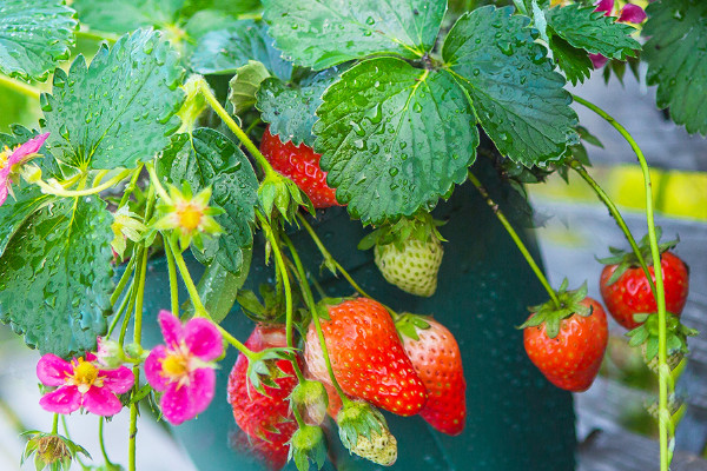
Q: Looking at this photo, what's the depth of the ripe red strawberry near (266,405)?
A: 34 cm
B: 20 cm
A: A
Q: What distance separates the green stem near (315,314) from the camera?
A: 50 cm
B: 21 cm
C: 32 cm
D: 78 cm
A: C
Q: What depth would a depth sensor at the camera report for the green strawberry near (408,253)?
A: 71 cm
B: 34 cm
A: B
Q: Depth to the pink strawberry flower near (184,366), please.
A: 16 cm
B: 27 cm
C: 45 cm
D: 9 cm
A: B
